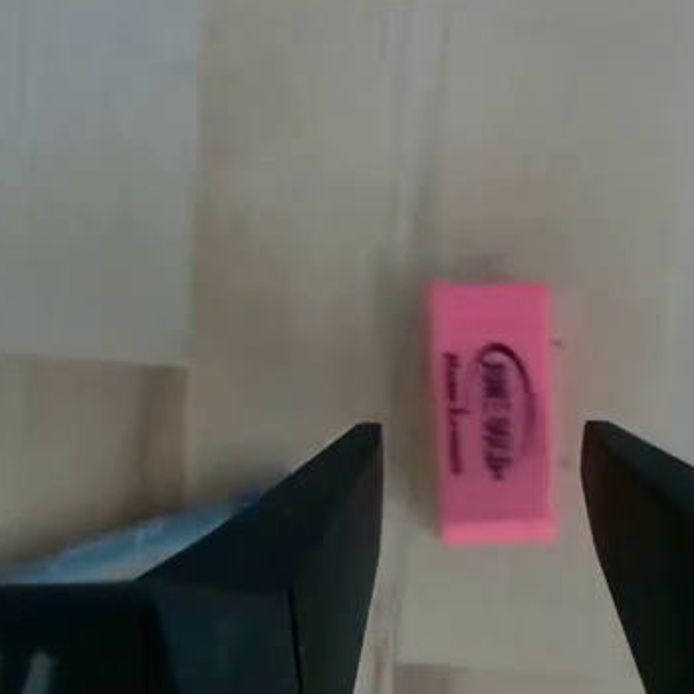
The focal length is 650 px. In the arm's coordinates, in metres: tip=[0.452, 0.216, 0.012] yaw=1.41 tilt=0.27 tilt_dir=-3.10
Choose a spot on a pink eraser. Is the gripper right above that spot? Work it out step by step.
Pink eraser: pixel (492, 409)
Where the gripper would land: (489, 433)
Gap right in the image ≈ 0.000 m
Gap up in the image ≈ 0.005 m
Image right, in the arm's axes = (cos(yaw), sin(yaw)) = (cos(1.41), sin(1.41)) = (0.160, 0.987)
Image up, in the arm's axes = (-sin(yaw), cos(yaw)) = (-0.987, 0.160)
Move = gap right * image right + gap up * image up = 0.000 * (0.160, 0.987) + 0.005 * (-0.987, 0.160) = (-0.005, 0.001) m
Goal = tip + move = (0.452, 0.216) + (-0.005, 0.001) = (0.447, 0.217) m
Distance to move = sqrt((-0.005)^2 + 0.001^2) = 0.005 m
Lined up (within 0.02 m)? 0.005 < 0.02, so yes
